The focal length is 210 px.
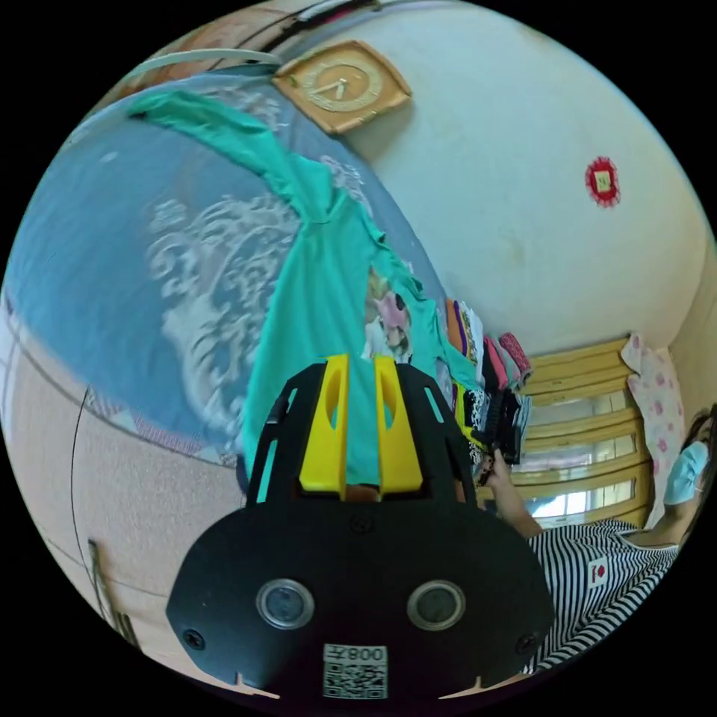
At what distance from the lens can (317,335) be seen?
1.228 feet

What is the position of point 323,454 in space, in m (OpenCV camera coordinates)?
(-0.014, 0.031, 0.070)

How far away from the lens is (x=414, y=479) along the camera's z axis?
0.207ft

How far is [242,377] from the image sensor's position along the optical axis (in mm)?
256

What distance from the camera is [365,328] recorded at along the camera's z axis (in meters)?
0.491

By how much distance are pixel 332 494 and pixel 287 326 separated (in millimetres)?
305

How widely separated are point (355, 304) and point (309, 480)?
0.451 m

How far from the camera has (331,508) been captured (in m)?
0.050

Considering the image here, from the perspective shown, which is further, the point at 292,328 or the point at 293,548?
the point at 292,328

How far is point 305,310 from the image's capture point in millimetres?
360

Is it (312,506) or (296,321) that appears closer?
(312,506)

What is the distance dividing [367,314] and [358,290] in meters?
0.063

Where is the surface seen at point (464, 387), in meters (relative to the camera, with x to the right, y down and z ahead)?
(0.556, 0.116, 1.064)

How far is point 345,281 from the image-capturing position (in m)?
0.462

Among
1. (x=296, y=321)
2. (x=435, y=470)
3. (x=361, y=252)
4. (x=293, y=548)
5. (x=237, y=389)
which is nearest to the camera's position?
(x=293, y=548)

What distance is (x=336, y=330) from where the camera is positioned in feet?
1.372

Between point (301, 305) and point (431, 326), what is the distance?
62.2 centimetres

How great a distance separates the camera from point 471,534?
4.2 cm

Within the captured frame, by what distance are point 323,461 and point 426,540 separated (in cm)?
4.1

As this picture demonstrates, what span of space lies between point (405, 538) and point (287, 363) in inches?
12.04

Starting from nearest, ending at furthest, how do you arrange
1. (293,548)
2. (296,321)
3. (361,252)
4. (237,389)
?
(293,548)
(237,389)
(296,321)
(361,252)

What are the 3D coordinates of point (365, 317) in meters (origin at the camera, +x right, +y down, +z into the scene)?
(0.009, -0.117, 0.498)

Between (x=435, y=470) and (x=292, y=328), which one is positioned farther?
(x=292, y=328)
